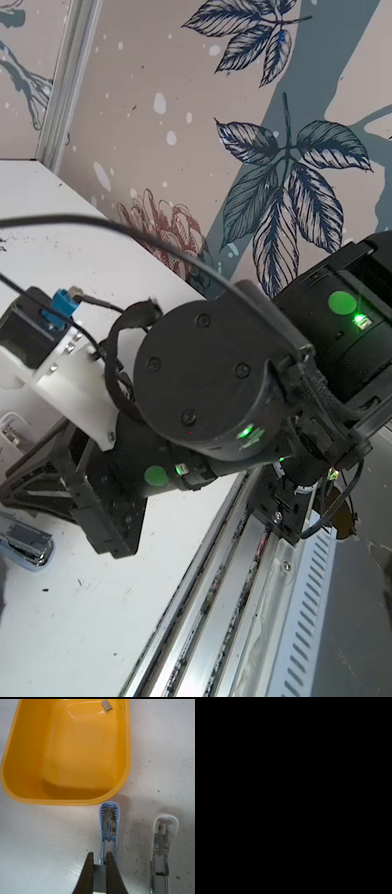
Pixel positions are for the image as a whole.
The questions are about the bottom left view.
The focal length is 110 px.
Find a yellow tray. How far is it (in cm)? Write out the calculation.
Position in the image: (15, 749)
Opposite edges: (4, 752), (131, 752)
Apparent span = 131 - 4 = 127 px
True span ≈ 16.1 cm
Distance = focal length · true span / apparent span = 110 · 16.1 / 127 = 13.9 cm
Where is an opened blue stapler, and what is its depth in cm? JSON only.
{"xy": [108, 827], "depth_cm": 15.0}
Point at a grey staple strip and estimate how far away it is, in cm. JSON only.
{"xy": [99, 876], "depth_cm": 8.0}
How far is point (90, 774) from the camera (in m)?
0.19
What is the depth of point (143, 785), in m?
0.18
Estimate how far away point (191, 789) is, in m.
0.17
